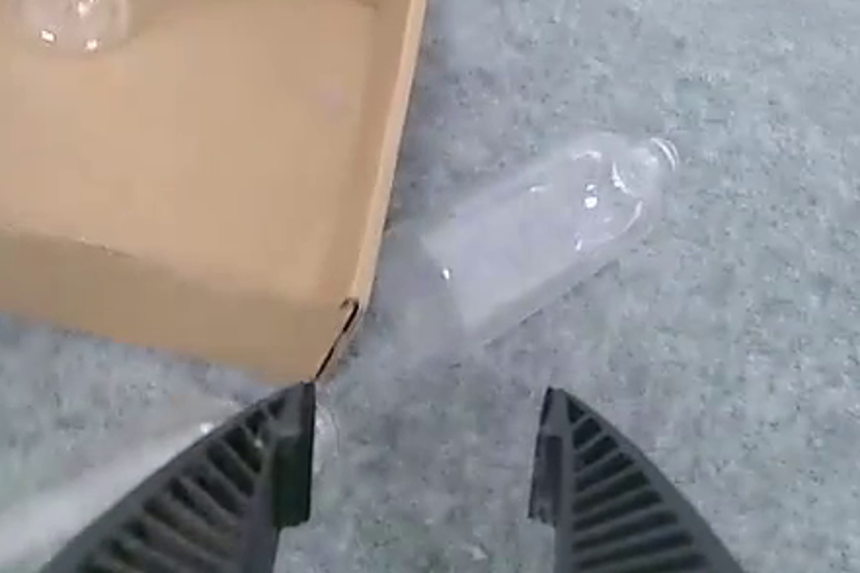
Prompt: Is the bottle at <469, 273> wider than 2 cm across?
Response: yes

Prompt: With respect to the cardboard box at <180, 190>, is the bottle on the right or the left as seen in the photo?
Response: right

